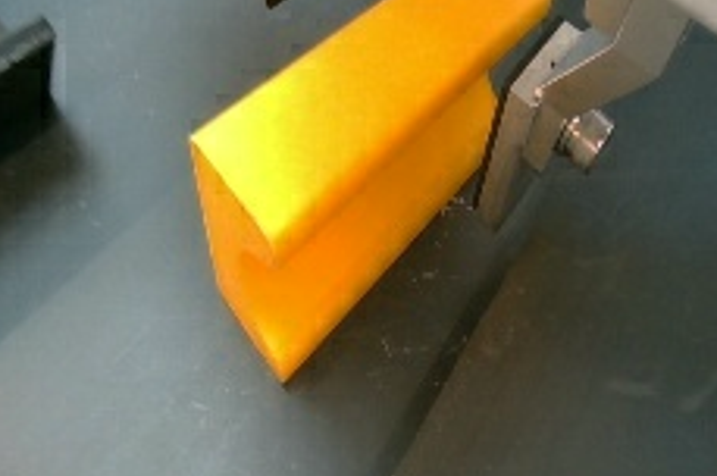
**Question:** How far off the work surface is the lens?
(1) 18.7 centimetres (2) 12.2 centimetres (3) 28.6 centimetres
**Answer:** 2

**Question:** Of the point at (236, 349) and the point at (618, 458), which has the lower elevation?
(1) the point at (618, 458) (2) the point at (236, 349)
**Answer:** 2

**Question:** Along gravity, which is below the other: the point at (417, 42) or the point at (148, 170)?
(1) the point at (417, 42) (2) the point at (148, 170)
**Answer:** 2

